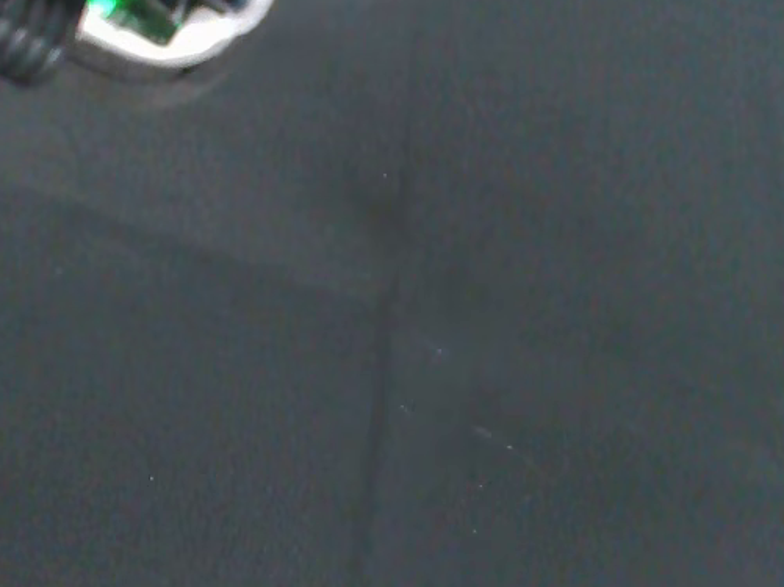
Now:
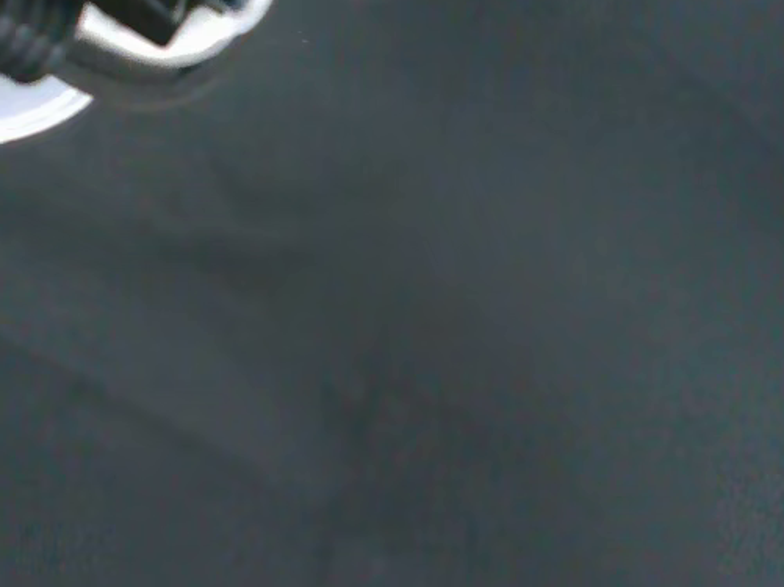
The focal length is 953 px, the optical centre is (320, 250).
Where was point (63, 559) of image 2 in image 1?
[92, 391]
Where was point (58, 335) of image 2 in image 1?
[36, 161]
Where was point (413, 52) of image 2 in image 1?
out of view
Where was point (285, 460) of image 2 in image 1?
[316, 257]
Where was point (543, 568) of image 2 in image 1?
[617, 326]
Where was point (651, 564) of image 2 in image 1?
[734, 304]
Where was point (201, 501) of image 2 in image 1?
[231, 312]
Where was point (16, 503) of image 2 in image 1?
[27, 342]
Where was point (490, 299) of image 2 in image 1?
[517, 53]
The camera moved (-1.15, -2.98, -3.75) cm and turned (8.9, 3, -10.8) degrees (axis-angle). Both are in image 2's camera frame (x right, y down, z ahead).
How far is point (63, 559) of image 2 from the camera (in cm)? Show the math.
Match in image 1: (92, 391)
Lens distortion: small
With the camera's turn undone = (92, 391) rotated by (-8.9, -3, 10.8) degrees = (-8, 496)
Parallax in x = -8 − 63 = -71 px
Pixels from centre = -8 − 320 = -328 px
Depth = (focal length × move right − pixels from centre × move ahead) ÷ parallax = (953 × (-1.15) − (-328) × (-3.75)) ÷ (-71) = (-1095.95 − 1230) ÷ (-71) = -2325.95 ÷ (-71) = 32.8 cm
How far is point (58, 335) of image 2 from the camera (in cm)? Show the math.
Match in image 1: (36, 161)
Lens distortion: small
With the camera's turn undone = (36, 161) rotated by (-8.9, -3, 10.8) degrees = (-9, 251)
Parallax in y = 251 − 335 = -84 px
Pixels from centre = 251 − 250 = 1 px
Depth = (focal length × move down − pixels from centre × move ahead) ÷ parallax = (953 × (-2.98) − 1 × (-3.75)) ÷ (-84) = (-2839.94 − (-3.75)) ÷ (-84) = -2836.19 ÷ (-84) = 33.8 cm
